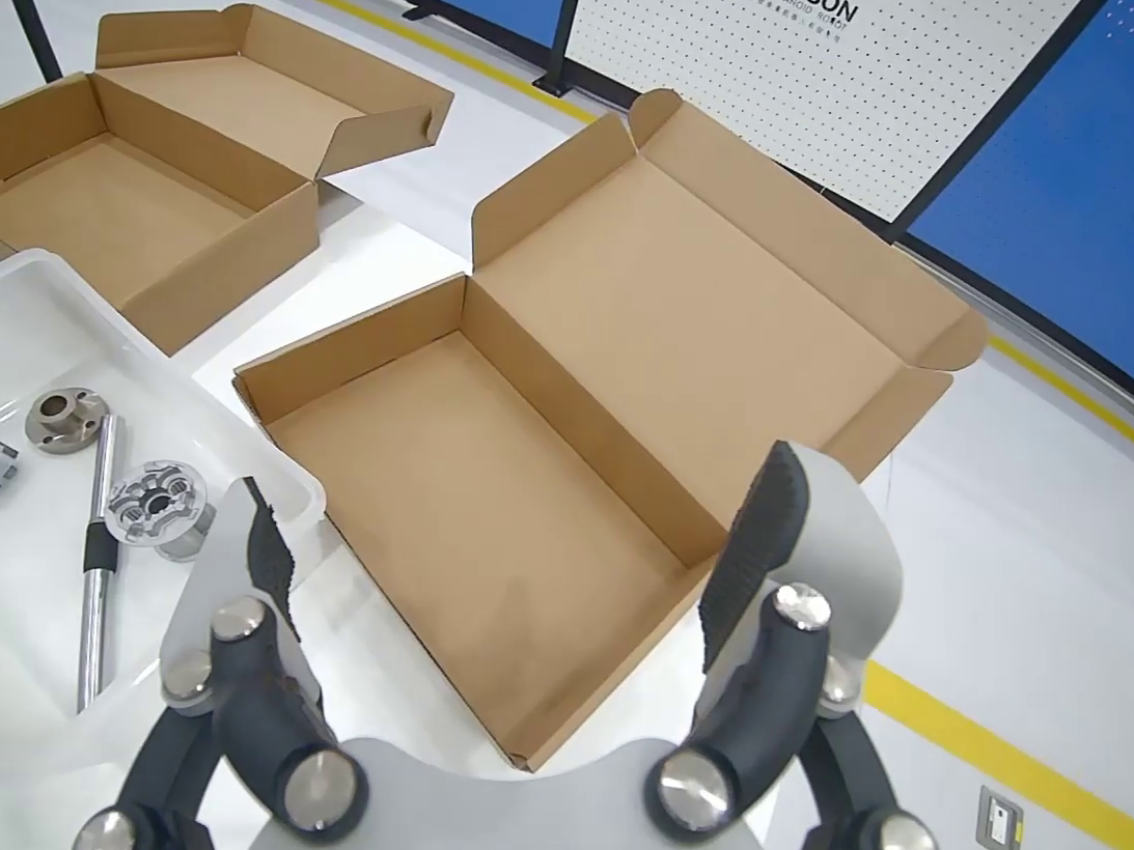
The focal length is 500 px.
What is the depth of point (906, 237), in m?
1.75
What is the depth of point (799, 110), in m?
1.61
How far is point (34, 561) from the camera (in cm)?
30.8
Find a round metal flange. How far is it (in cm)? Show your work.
Location: (63, 421)
Opposite edges: (48, 451), (80, 387)
Size in the image = sqrt((80 - 48)^2 + (451 - 387)^2) = 72 px
Real size ≈ 5.0 cm
Depth = focal length * real size / size in the image = 500 * 5.0 / 72 = 34.7 cm
